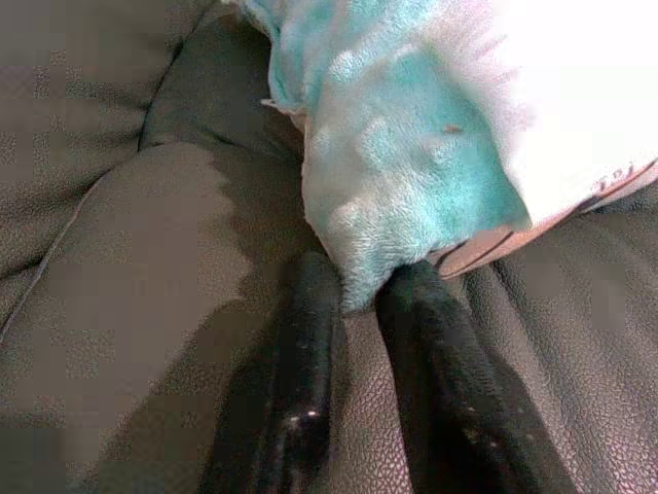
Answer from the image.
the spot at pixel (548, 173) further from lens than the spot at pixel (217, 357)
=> No
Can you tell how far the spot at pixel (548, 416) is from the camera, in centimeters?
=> 11.1cm
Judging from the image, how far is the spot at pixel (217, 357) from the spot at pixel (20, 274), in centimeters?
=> 8.5cm
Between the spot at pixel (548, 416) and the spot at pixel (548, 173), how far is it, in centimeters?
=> 7.2cm
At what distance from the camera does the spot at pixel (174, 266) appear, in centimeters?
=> 14.2cm
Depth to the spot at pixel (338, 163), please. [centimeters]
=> 9.7cm
